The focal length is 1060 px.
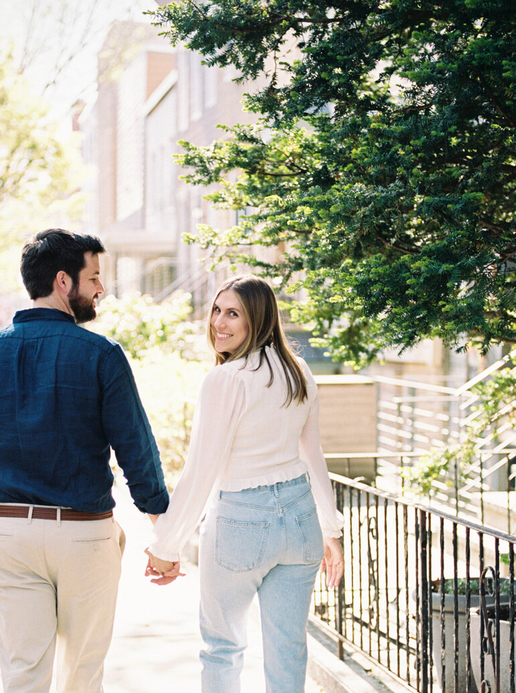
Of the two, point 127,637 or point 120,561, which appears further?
point 127,637

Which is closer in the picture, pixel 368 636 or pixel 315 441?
pixel 315 441

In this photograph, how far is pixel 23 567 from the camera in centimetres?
345

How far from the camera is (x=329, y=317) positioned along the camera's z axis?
228 inches

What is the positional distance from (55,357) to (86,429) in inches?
10.1

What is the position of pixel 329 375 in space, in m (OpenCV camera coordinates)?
(1.11, 0.45, 16.47)

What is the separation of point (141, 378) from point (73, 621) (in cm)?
871

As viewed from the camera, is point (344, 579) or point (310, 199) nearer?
point (310, 199)

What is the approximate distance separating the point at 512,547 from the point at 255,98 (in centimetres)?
224

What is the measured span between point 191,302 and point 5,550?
19.6m

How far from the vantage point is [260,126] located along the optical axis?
532 centimetres

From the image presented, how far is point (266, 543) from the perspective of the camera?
3.54m

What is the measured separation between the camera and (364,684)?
5.19m

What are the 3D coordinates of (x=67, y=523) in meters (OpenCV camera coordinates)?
(-0.63, 0.58, 3.46)

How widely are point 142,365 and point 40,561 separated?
10.1 meters

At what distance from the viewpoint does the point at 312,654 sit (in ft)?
18.9

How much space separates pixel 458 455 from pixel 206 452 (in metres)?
2.71

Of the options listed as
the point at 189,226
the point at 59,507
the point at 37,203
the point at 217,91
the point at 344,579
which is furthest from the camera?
the point at 37,203

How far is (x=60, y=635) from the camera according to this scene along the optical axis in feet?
11.9

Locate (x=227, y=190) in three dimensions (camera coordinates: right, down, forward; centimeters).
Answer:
(-15, -80, 548)

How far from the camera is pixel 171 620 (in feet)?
23.1

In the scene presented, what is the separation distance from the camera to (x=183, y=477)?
3592 millimetres

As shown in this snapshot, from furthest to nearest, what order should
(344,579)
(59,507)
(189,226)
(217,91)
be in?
(189,226), (217,91), (344,579), (59,507)
